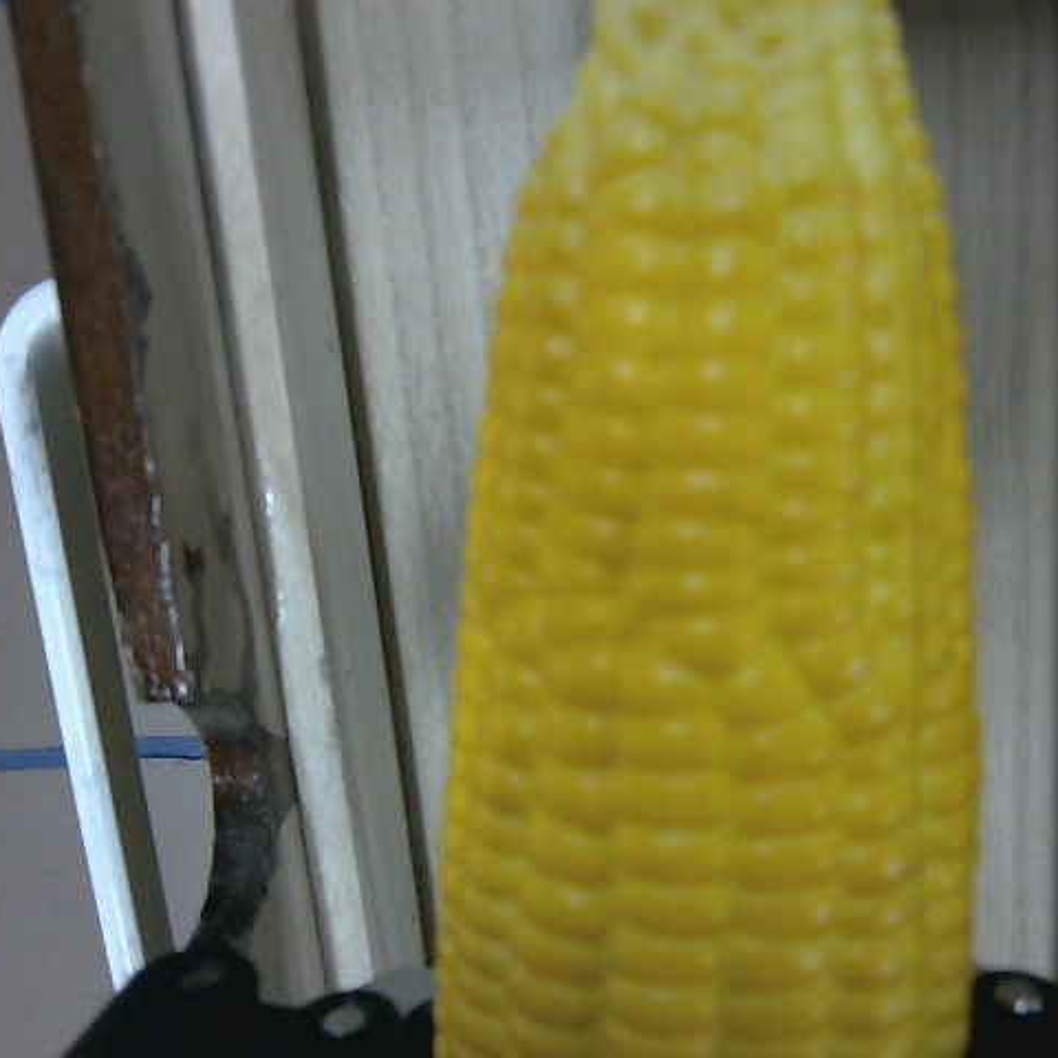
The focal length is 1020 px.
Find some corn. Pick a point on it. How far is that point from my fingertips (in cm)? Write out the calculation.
Where the fingertips would meet: pixel (656, 899), depth ≈ 16.0 cm
Corn: pixel (715, 787), depth ≈ 7.7 cm
Ahead = object depth − fingertip depth = 7.7 − 16.0 = -8.3 cm
Right of the fingertips ≈ -0.2 cm
Down from the fingertips ≈ -3.8 cm
Straight-line distance = √(ahead² + right² + down²) = √((-8.3)² + (-0.2)² + (-3.8)²) = 9.1 cm
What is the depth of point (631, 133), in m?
0.076
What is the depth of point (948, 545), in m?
0.088
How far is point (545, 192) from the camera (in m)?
0.079
